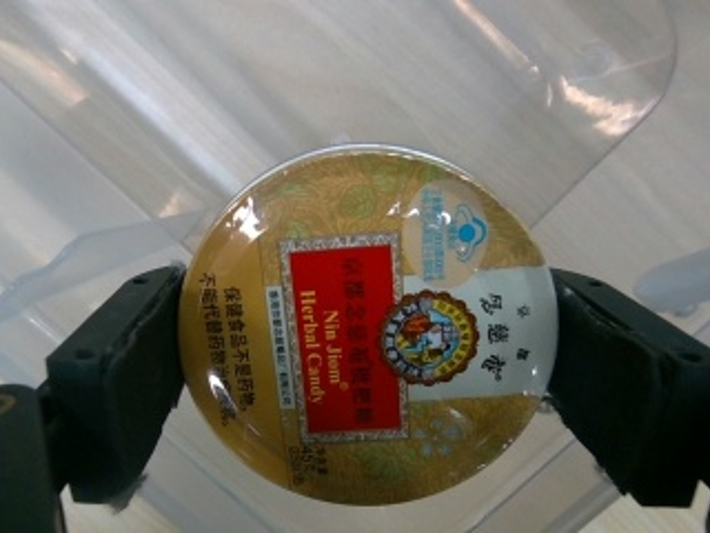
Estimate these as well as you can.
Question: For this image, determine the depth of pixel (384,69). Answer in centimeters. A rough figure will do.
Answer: 17cm.

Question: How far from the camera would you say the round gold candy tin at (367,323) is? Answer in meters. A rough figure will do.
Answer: 0.08m.

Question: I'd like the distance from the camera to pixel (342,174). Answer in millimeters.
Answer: 74mm.

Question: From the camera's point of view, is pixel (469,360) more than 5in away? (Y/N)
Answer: N.

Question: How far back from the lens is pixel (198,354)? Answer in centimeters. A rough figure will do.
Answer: 8cm.

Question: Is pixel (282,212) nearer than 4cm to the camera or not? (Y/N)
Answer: N.

